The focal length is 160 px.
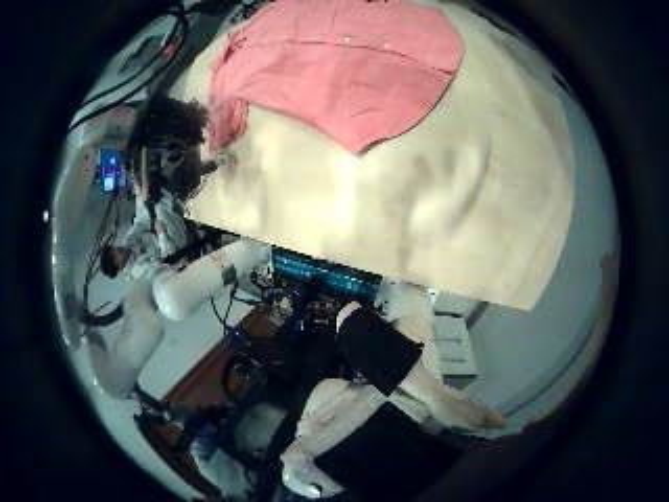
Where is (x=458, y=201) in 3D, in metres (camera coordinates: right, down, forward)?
(0.206, -0.072, 0.200)

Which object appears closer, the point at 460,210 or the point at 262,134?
the point at 460,210

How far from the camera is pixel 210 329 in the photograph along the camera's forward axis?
1.247 meters

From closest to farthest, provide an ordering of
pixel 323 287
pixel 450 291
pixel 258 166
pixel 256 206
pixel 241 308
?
pixel 450 291
pixel 258 166
pixel 256 206
pixel 323 287
pixel 241 308

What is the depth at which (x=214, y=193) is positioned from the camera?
40.3 centimetres

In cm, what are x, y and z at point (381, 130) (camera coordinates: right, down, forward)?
(8.1, -18.0, 20.3)

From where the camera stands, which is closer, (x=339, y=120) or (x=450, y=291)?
(x=339, y=120)

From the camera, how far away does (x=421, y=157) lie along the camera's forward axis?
0.656 ft

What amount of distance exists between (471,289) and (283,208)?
16.84 inches

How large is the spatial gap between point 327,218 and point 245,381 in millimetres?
534

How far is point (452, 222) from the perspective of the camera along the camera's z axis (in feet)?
0.708

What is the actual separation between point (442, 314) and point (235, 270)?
134.0 cm

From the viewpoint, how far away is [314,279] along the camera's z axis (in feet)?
1.448

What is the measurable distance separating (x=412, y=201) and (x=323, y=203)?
0.160m

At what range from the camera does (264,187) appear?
0.328m

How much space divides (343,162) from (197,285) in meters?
0.386

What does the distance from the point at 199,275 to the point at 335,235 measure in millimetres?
313

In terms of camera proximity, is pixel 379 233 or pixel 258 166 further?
pixel 258 166

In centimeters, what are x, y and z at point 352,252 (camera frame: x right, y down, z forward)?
(4.5, 1.0, 30.8)

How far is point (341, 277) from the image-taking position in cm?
40.2

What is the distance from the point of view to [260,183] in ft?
1.076

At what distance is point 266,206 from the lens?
34.6 centimetres

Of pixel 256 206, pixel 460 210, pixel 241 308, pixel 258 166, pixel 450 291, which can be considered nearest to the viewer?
pixel 460 210
